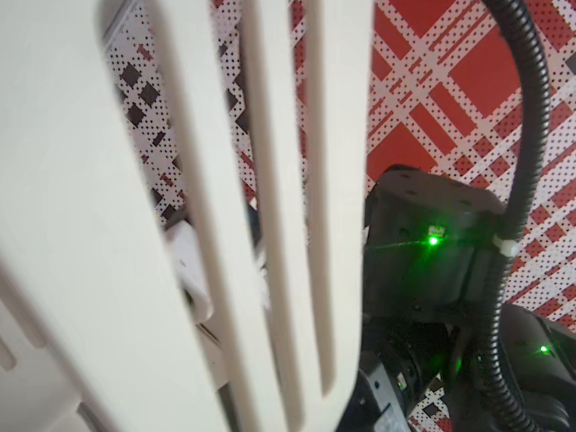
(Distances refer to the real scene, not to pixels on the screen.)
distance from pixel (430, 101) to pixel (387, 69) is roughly 2.4 inches
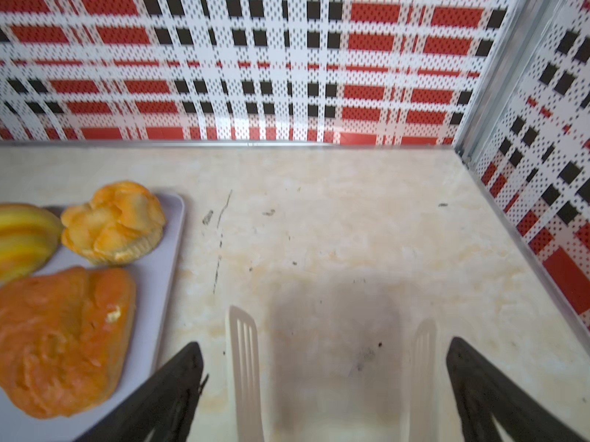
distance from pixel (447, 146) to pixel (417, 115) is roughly 3.3 inches
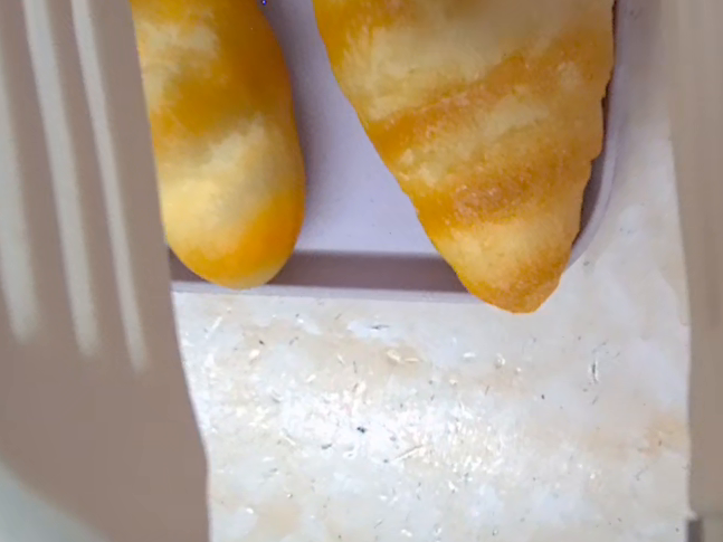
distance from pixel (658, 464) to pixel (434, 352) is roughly 3.0 inches
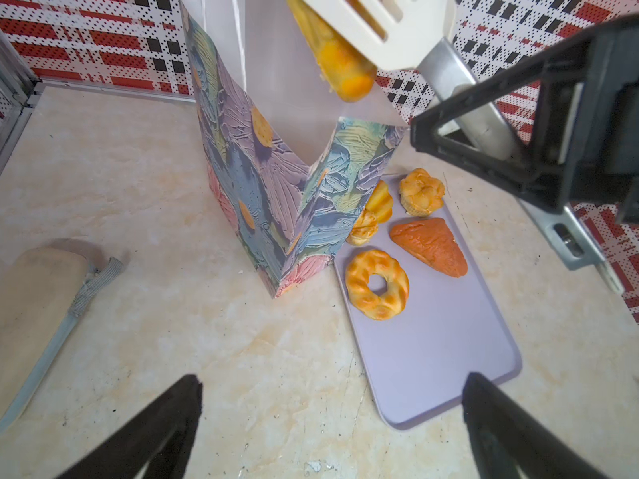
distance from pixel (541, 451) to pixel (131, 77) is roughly 27.4 inches
